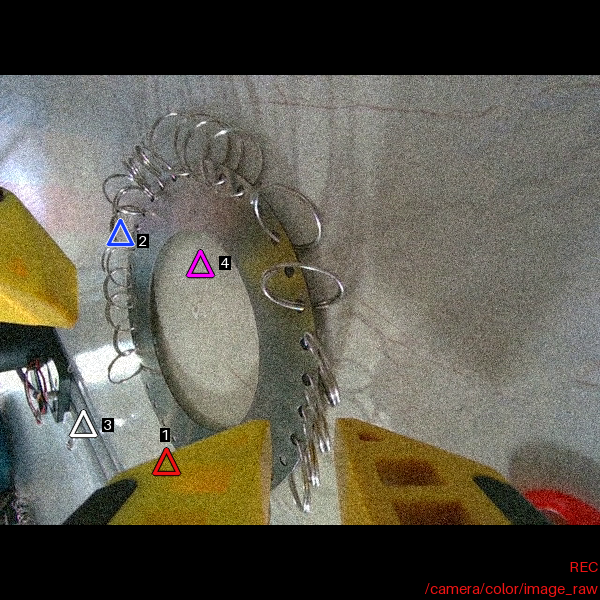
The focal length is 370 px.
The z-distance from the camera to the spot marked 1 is 7 cm.
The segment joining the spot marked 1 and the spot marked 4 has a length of 10 cm.
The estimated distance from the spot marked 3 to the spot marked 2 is 20 cm.
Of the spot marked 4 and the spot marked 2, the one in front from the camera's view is the spot marked 4.
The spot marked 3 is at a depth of 32 cm.
